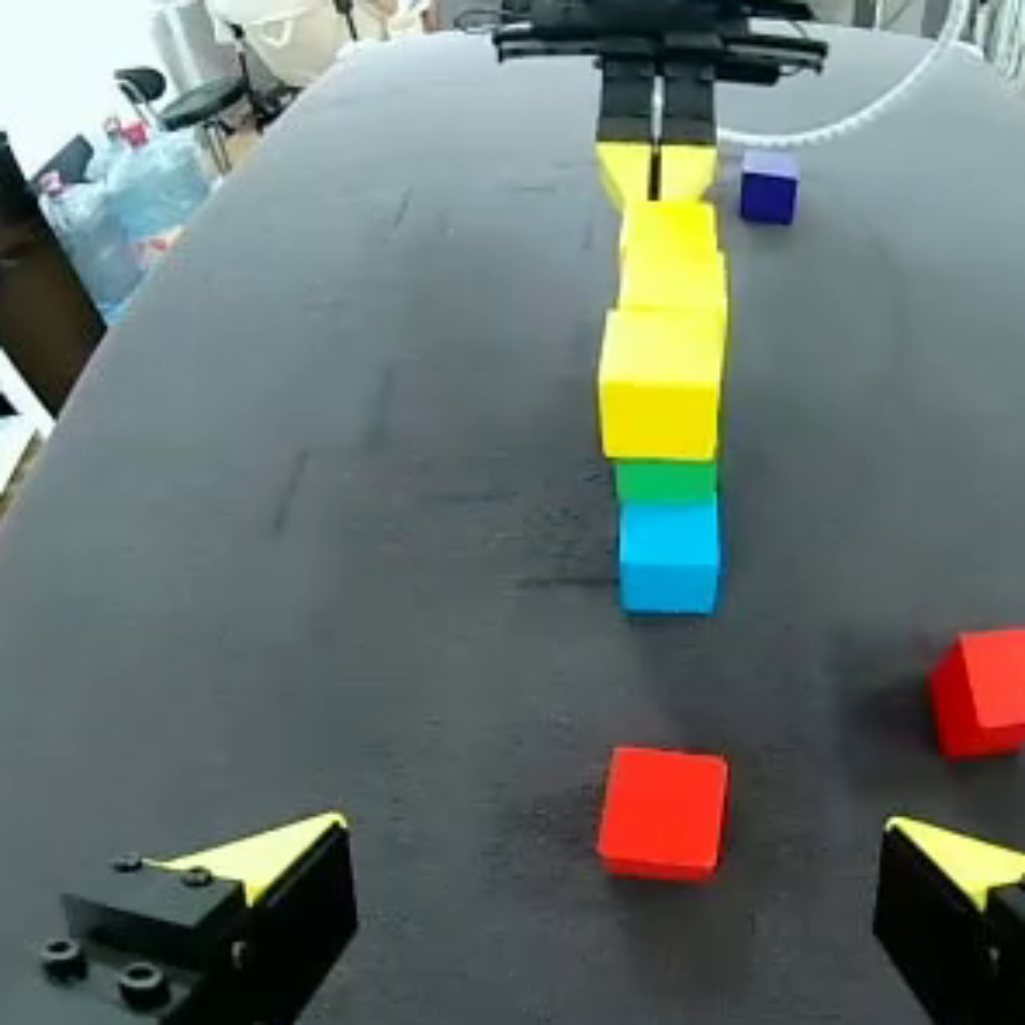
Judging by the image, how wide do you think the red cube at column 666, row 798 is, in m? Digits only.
0.031
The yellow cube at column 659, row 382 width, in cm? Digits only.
2.9
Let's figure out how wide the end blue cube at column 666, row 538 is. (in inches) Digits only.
1.1
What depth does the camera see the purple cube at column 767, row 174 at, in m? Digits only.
0.343
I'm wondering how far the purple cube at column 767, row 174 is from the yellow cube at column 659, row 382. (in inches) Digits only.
9.5
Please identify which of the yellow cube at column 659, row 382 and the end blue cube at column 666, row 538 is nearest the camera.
yellow cube
